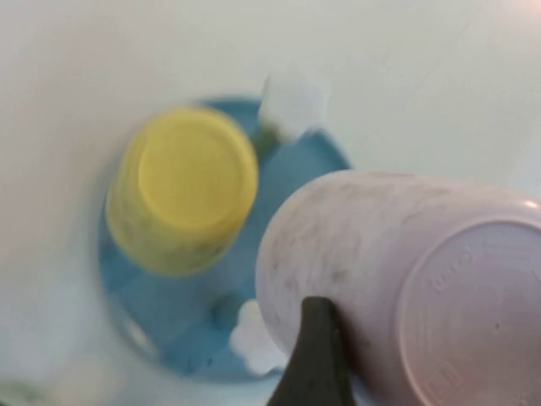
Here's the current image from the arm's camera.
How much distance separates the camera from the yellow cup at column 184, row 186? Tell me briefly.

Roughly 8.6 inches from the viewpoint.

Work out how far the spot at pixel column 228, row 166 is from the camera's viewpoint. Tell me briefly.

About 8.9 inches from the camera.

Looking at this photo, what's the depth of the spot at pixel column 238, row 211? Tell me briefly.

It's roughly 8.9 inches from the lens.

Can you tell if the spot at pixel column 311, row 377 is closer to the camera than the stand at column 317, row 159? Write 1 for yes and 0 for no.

1

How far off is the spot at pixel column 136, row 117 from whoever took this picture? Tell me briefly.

It's 15.1 inches away.

